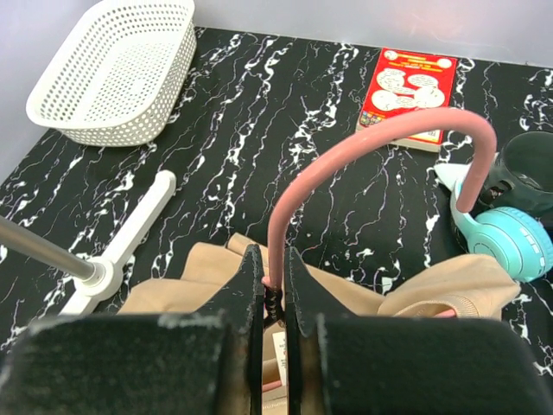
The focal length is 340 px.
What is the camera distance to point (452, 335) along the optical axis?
3.3 cm

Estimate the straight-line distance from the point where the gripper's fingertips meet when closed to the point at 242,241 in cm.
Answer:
32.7

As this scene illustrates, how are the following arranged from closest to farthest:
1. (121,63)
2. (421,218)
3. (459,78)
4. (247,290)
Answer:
(247,290)
(421,218)
(459,78)
(121,63)

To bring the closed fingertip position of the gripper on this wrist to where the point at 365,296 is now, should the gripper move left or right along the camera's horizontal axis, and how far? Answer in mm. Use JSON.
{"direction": "right", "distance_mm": 106}

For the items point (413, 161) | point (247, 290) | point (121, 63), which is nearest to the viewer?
point (247, 290)

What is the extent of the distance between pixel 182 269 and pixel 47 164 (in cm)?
35.7

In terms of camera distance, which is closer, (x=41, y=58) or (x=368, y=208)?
(x=368, y=208)

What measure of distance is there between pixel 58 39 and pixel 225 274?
588 mm

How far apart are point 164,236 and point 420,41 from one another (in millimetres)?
555

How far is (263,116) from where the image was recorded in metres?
0.594

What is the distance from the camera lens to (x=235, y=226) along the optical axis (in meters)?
0.499

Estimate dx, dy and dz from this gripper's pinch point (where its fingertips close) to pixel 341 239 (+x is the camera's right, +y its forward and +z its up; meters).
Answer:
(0.087, 0.318, -0.019)

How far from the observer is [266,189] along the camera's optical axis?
522 millimetres

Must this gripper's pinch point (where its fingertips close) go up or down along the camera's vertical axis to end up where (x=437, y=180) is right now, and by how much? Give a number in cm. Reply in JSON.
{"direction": "up", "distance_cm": 6.4}

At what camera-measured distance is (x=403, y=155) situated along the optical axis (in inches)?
20.40

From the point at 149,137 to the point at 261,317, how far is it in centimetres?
56.0

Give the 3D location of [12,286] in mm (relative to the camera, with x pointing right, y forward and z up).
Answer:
(-401, 501, -113)

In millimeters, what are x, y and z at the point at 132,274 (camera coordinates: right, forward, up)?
(-212, 485, -91)

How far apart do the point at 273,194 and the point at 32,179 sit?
44.2 cm

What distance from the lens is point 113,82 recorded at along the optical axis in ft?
2.245

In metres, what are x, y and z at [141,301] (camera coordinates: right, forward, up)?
(-0.178, 0.433, -0.116)

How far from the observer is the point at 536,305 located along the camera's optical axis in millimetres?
395

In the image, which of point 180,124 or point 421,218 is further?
point 180,124

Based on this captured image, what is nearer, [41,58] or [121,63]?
[41,58]

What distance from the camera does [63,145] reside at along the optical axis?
2.061 feet

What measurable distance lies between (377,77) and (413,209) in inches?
9.77

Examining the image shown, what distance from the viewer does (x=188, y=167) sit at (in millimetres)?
563
